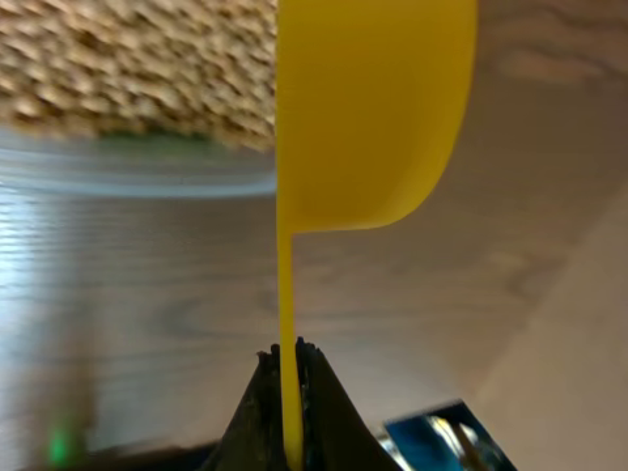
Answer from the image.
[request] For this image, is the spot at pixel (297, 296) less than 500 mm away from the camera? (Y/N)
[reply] Y
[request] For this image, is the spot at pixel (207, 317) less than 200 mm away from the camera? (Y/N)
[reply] N
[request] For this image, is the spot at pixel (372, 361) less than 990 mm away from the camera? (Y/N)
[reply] Y
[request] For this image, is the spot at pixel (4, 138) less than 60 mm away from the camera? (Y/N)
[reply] N
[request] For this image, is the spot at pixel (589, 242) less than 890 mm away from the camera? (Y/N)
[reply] Y
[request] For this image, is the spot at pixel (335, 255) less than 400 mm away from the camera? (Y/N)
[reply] Y
